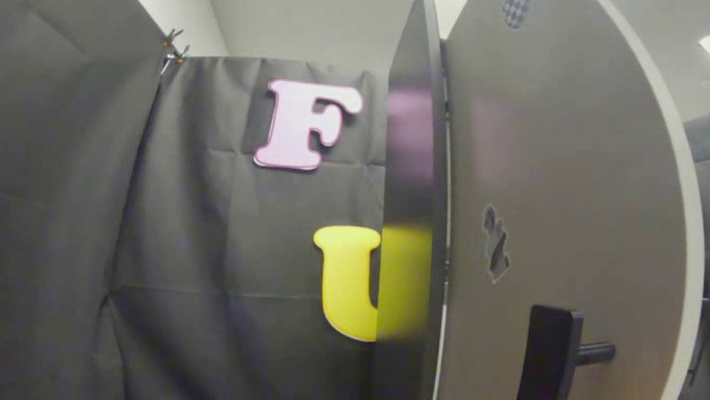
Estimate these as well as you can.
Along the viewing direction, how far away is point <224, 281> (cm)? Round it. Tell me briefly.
Measured from the camera, point <224, 281> is 71 cm away.
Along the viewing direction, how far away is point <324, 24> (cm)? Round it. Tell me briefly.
Measured from the camera, point <324, 24> is 227 cm away.
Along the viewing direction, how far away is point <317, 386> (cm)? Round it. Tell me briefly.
Measured from the camera, point <317, 386> is 67 cm away.
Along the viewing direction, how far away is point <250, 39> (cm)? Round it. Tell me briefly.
Measured from the camera, point <250, 39> is 240 cm away.
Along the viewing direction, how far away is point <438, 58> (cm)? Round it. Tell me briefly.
Measured from the camera, point <438, 58> is 38 cm away.
